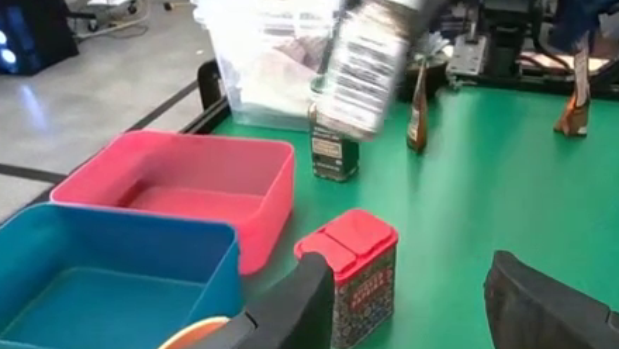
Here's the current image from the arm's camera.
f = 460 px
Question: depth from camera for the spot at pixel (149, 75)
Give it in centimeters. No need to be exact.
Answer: ~358 centimeters

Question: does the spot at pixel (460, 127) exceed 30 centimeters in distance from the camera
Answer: yes

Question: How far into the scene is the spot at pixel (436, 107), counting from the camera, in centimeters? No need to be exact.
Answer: ~68 centimeters

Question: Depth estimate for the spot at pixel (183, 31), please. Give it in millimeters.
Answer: ~4359 millimeters

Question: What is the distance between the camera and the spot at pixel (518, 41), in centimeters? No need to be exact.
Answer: ~68 centimeters

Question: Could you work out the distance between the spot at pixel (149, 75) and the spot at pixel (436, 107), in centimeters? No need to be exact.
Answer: ~326 centimeters

